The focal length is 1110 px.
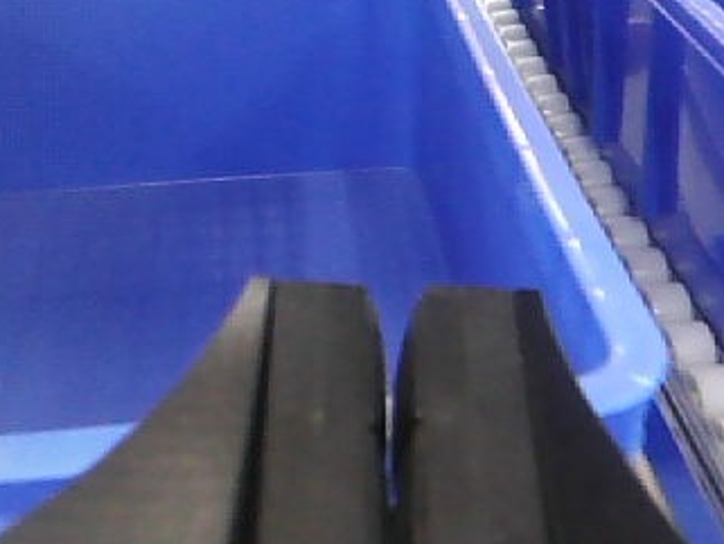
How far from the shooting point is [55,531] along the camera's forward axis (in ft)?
0.256

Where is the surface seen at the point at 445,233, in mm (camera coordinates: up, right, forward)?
(21, 45, 605)

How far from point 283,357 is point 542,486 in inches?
1.10

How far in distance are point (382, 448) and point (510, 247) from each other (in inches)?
13.62

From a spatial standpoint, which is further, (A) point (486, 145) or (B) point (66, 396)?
(B) point (66, 396)

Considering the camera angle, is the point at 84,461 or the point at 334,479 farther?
the point at 84,461

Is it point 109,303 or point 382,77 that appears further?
point 382,77

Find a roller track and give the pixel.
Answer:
(657, 299)

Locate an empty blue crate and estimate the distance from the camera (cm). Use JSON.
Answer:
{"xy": [116, 278], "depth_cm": 61.5}

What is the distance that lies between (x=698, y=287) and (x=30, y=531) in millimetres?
561

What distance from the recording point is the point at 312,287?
0.117 metres

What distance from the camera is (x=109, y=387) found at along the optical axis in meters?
0.542

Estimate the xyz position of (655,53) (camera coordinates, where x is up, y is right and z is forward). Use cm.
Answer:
(11.7, 15.8, 59.2)

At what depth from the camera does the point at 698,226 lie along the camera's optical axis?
58.3 cm

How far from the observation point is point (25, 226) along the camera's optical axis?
2.169ft

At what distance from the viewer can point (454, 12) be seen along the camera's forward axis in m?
0.541

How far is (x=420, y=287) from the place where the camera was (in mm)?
590

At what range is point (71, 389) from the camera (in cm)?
54.1

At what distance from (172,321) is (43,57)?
0.187m
